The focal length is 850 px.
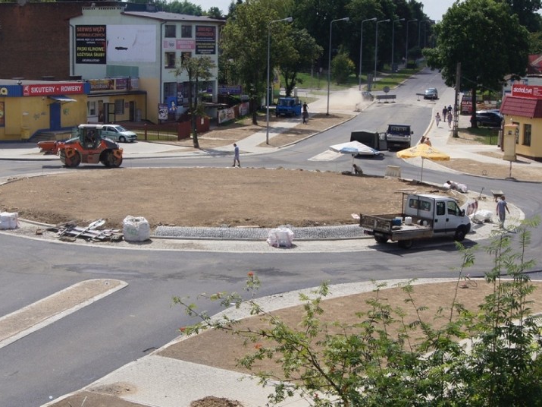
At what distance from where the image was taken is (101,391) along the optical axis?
17327 millimetres

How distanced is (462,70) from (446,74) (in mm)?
1412

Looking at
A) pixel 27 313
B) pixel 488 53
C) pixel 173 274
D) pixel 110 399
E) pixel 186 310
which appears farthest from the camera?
pixel 488 53

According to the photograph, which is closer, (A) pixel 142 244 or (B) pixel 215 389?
(B) pixel 215 389

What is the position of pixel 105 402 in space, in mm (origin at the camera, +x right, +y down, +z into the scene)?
(-3266, 3918, 16659)

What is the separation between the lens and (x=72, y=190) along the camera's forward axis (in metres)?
39.2

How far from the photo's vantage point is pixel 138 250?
29.8 m

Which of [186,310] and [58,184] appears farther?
[58,184]

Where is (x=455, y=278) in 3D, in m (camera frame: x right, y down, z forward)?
(6.08, 2.46, 27.93)

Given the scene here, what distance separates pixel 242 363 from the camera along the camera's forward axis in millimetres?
12088

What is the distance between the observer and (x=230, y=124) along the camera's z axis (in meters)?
76.9

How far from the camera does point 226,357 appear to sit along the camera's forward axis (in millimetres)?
19499

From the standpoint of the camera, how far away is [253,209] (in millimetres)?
35867

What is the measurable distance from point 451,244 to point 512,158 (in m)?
24.3

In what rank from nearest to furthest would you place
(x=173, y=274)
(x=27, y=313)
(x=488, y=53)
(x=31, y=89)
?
(x=27, y=313), (x=173, y=274), (x=31, y=89), (x=488, y=53)

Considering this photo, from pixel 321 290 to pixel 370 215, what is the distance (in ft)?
68.0

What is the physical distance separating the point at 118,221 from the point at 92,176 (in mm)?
11403

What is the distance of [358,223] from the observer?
113ft

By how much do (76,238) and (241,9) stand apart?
49651mm

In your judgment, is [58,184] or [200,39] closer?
[58,184]

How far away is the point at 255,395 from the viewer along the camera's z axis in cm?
1734

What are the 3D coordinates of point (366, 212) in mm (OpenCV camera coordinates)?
(4081, 405, 36242)

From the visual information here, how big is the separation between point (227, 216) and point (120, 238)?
5.14 metres
